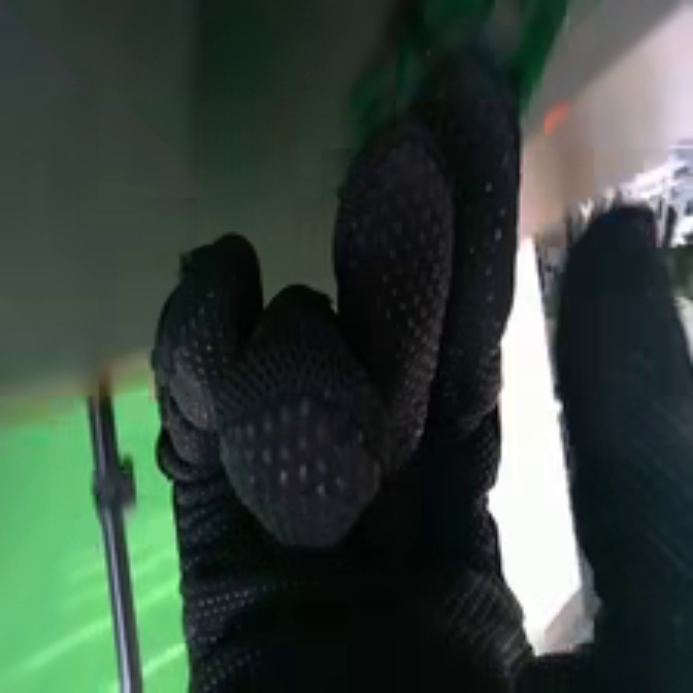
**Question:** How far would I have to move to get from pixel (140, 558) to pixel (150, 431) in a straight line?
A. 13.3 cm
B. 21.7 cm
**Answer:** B.

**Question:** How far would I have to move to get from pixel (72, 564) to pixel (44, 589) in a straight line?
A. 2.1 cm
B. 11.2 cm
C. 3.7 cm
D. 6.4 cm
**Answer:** D.

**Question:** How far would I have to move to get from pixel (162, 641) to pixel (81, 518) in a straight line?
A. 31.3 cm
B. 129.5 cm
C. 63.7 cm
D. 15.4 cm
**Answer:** A.

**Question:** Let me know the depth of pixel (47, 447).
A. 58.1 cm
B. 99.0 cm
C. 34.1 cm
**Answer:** B.

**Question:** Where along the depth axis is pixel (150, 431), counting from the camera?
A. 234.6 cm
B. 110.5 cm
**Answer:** B.

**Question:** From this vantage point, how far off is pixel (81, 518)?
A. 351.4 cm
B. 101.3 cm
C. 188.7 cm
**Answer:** B.

